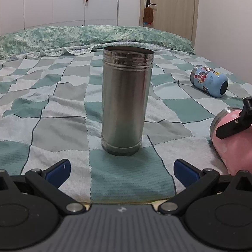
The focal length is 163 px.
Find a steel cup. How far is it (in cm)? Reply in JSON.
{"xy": [126, 101], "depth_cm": 18.7}
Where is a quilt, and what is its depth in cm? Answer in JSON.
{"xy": [80, 35], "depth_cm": 93.7}
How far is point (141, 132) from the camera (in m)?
0.232
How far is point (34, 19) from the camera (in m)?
1.612
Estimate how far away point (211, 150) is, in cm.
23.5
